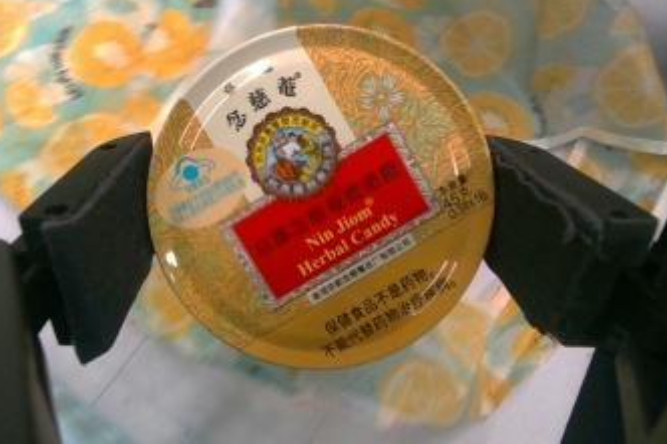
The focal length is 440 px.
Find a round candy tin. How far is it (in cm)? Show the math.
Location: (318, 195)
Endpoints: (149, 196), (493, 196)
Apparent span = 493 - 149 = 344 px
Physical span ≈ 6.3 cm
Distance = focal length · physical span / apparent span = 440 · 6.3 / 344 = 8.1 cm
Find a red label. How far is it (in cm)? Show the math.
Location: (302, 238)
Endpoints: (255, 263), (407, 171)
Apparent span = √((407 - 255)² + (263 - 171)²) = 178 px
Physical span ≈ 3.2 cm
Distance = focal length · physical span / apparent span = 440 · 3.2 / 178 = 7.9 cm
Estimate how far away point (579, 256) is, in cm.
6.5
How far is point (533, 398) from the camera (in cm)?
22.8
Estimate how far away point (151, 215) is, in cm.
7.9
